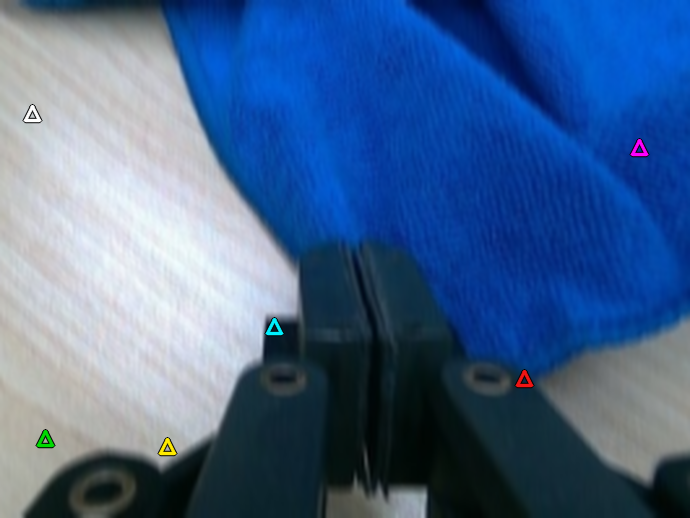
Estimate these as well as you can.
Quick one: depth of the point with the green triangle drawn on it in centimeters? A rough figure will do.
10 cm, roughly.
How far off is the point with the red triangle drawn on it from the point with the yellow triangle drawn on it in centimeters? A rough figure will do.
6 cm
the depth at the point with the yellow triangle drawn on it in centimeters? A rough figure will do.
The point with the yellow triangle drawn on it sits about 10 cm away.
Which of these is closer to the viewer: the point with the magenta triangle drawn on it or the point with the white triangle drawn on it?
The point with the magenta triangle drawn on it is in front.
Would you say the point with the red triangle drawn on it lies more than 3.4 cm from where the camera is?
Yes
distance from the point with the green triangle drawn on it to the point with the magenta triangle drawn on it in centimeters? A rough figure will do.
My estimate is 11 cm.
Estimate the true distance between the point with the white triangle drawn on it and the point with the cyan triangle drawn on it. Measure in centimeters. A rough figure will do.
~9 cm
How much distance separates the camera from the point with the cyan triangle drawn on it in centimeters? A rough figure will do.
About 9 cm from the camera.
